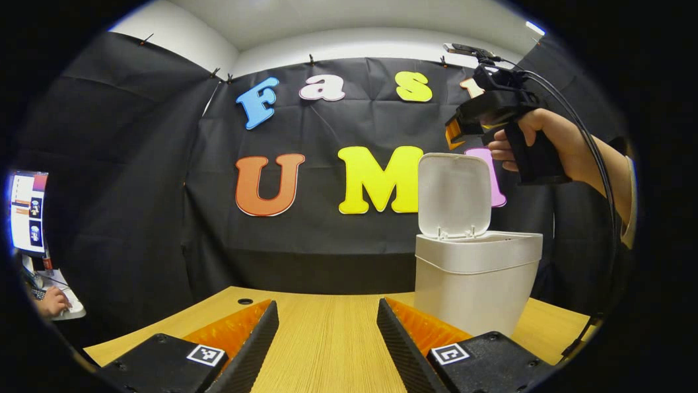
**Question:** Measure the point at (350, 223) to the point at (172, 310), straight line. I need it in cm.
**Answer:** Around 84.2 centimetres

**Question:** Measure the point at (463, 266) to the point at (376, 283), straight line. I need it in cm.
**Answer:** Around 50.4 centimetres

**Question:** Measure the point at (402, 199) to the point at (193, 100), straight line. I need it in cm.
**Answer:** Around 111.0 centimetres

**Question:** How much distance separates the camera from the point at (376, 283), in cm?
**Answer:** Around 65.6 centimetres

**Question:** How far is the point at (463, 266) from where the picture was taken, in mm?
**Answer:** Around 214 millimetres

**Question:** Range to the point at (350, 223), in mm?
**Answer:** Around 723 millimetres

